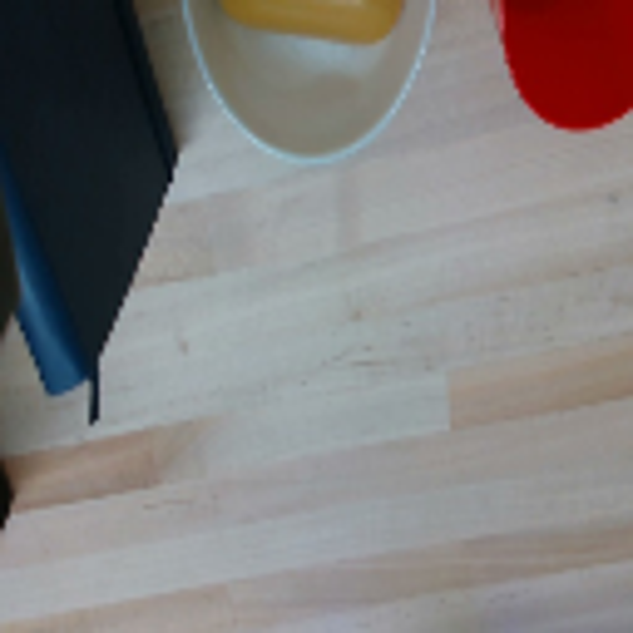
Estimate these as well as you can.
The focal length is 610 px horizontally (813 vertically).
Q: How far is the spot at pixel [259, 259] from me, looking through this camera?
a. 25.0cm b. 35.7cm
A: b
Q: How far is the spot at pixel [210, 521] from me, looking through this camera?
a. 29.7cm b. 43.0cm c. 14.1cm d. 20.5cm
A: b
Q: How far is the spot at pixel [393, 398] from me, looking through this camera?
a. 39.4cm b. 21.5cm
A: a
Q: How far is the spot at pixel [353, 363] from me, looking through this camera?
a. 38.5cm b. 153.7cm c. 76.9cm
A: a
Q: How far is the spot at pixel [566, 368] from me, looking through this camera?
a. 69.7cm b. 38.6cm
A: b
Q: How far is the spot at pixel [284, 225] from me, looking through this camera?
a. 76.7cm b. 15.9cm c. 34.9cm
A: c
